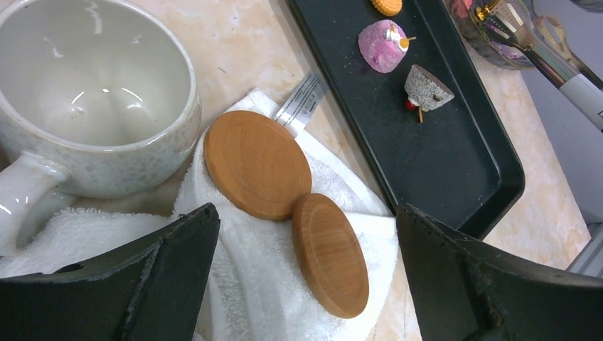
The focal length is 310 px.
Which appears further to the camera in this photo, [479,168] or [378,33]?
[479,168]

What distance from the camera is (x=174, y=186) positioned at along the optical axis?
21.5 centimetres

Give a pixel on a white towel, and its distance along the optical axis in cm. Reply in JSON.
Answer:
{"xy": [241, 292], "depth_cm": 14.8}

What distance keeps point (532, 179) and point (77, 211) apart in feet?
1.807

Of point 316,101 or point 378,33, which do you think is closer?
point 316,101

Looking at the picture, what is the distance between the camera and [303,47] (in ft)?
1.001

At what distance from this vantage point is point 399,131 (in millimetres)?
342

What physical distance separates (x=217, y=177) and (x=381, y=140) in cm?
19.3

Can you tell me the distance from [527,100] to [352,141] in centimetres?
40.2

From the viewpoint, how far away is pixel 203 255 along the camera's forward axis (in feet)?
0.414

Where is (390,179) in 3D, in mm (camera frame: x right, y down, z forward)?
(86, 9, 317)

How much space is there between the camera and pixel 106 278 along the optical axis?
65 millimetres

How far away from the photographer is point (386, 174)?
0.317 meters

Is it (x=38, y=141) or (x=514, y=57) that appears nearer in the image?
(x=38, y=141)

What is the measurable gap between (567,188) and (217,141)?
1.920 ft

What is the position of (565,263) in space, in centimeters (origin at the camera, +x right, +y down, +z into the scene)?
(38.5, 13.9, 45.1)

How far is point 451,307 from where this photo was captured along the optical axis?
0.093 m

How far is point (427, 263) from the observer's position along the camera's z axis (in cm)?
11.0
